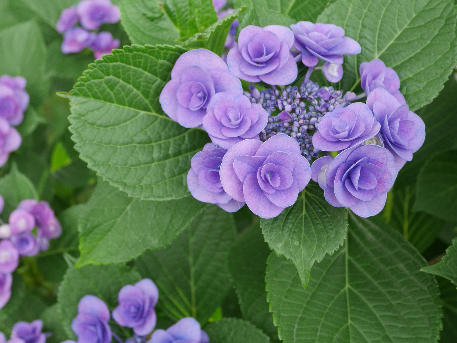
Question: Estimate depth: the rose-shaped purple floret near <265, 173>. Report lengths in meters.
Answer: roughly 0.388 m

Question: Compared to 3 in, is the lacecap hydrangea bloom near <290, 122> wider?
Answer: yes

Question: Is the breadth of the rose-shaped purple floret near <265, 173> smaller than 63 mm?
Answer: yes

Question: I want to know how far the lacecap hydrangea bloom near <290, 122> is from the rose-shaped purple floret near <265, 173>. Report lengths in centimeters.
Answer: roughly 3.9 cm

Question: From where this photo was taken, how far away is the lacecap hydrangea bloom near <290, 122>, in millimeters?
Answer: roughly 415 mm

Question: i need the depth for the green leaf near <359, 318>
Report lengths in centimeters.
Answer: roughly 44.6 cm

